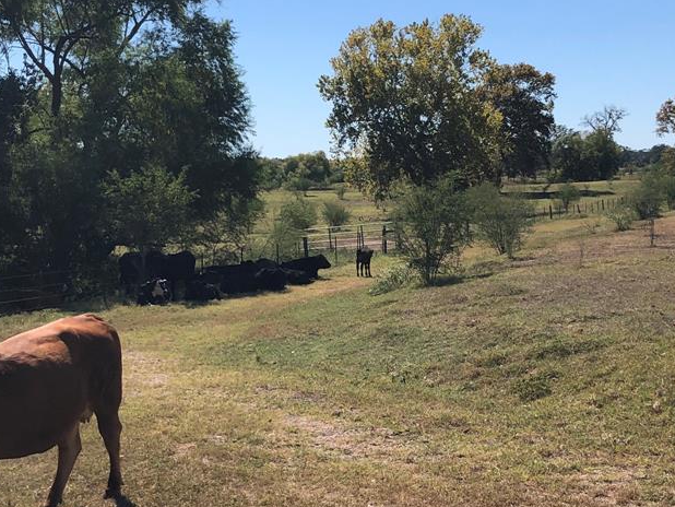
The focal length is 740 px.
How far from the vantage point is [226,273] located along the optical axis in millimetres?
26373

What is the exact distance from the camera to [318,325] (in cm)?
1559

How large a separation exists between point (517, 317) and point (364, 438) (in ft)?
17.4

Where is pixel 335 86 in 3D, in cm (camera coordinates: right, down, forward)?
(-7, -1034, 4611)

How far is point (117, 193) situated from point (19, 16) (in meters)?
8.58

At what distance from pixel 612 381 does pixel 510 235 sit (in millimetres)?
16676

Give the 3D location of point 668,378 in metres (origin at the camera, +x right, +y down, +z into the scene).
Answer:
(3.74, 1.41, 8.20)

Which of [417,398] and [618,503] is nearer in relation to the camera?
[618,503]

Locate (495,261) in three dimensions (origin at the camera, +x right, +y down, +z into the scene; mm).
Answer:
(5129, 266, 23856)

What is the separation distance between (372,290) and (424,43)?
28.5 meters

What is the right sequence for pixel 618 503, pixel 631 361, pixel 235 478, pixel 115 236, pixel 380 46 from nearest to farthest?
1. pixel 618 503
2. pixel 235 478
3. pixel 631 361
4. pixel 115 236
5. pixel 380 46

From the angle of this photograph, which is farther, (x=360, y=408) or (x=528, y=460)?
(x=360, y=408)

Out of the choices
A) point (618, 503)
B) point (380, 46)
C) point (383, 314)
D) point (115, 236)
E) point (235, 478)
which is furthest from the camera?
point (380, 46)

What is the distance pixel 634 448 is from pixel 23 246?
25455 mm

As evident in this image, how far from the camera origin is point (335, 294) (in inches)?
847

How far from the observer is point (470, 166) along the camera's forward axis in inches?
1765

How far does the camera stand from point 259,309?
66.8ft

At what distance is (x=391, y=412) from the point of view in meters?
8.72

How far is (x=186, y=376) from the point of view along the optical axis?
38.5 feet

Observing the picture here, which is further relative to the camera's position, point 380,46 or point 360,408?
point 380,46

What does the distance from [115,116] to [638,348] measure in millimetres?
24621

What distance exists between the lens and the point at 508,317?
12425 millimetres

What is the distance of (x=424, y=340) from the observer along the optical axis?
12.3 metres
